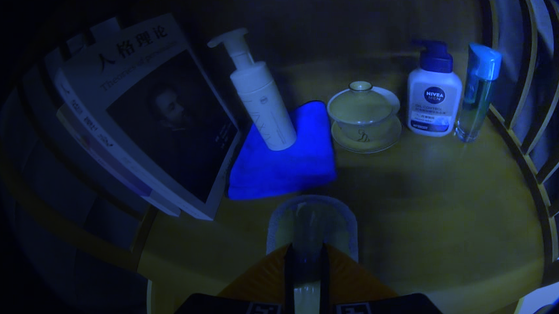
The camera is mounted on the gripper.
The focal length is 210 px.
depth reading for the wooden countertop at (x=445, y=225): 15.0 cm
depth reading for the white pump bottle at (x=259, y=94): 23.0 cm
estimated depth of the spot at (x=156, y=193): 25.3 cm
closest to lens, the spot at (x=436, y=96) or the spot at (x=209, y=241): the spot at (x=436, y=96)
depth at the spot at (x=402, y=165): 21.4 cm
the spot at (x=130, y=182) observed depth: 22.1 cm
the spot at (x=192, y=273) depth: 21.5 cm
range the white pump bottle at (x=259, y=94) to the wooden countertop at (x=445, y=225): 25.0 cm
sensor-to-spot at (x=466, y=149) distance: 18.9 cm
